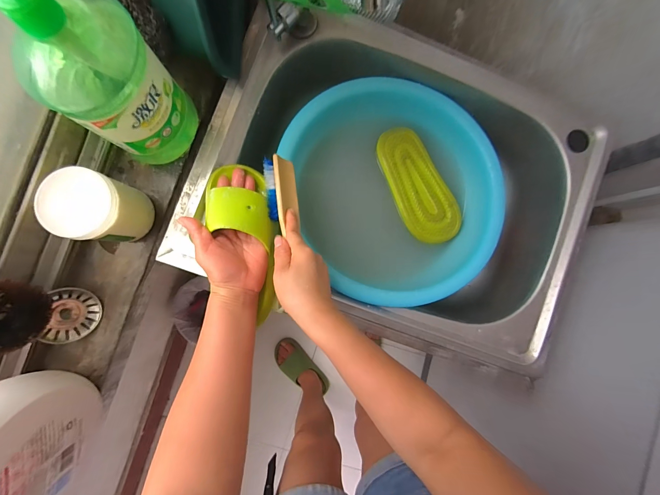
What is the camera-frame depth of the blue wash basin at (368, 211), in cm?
54.4
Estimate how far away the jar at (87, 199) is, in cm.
38.2
